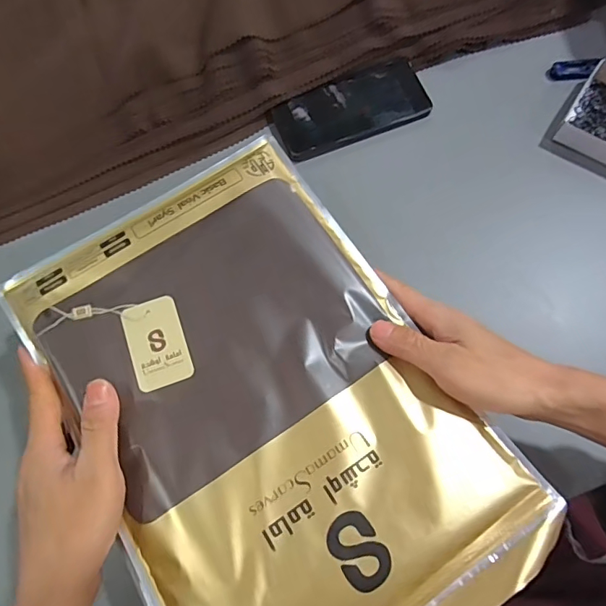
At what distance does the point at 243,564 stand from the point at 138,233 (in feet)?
0.79

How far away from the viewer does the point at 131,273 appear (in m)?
0.34

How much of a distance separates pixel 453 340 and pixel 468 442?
0.07 m

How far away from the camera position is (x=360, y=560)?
0.28 meters

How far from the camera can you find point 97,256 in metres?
0.34

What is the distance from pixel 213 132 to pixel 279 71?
0.10 meters

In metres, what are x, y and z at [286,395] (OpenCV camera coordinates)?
(-0.012, 0.065, 0.320)

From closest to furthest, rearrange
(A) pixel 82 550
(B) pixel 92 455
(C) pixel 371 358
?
(A) pixel 82 550, (B) pixel 92 455, (C) pixel 371 358

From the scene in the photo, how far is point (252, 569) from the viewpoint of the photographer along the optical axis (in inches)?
10.88

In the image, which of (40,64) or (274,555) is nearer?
(274,555)

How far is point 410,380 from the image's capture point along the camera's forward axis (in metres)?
0.32

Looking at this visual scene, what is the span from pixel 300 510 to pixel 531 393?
163mm

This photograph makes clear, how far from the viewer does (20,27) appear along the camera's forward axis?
49.3 cm

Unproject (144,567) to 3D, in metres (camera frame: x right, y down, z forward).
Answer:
(-0.099, 0.166, 0.285)

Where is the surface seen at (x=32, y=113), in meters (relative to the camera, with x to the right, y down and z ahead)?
(-0.286, -0.200, 0.482)

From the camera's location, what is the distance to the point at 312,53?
494 mm

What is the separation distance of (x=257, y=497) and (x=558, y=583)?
331 millimetres

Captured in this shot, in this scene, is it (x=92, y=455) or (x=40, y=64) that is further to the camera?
(x=40, y=64)

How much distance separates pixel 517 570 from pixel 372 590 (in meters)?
0.09

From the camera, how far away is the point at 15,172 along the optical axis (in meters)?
0.48

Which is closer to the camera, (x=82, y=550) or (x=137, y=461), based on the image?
(x=82, y=550)

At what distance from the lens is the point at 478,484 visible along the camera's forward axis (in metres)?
0.29

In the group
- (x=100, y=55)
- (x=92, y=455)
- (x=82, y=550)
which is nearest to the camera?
(x=82, y=550)
